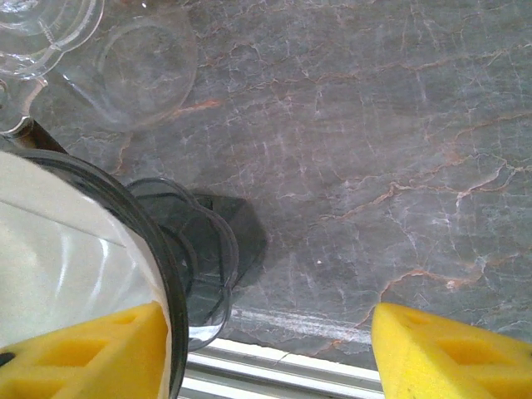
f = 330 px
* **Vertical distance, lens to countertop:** 25.6 cm
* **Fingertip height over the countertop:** 16.4 cm
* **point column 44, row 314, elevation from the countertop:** 14.6 cm
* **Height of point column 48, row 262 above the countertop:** 14.6 cm
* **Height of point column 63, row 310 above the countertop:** 14.1 cm
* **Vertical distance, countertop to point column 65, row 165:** 17.3 cm
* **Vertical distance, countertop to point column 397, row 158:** 0.0 cm
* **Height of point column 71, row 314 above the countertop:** 13.8 cm
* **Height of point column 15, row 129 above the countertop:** 9.1 cm
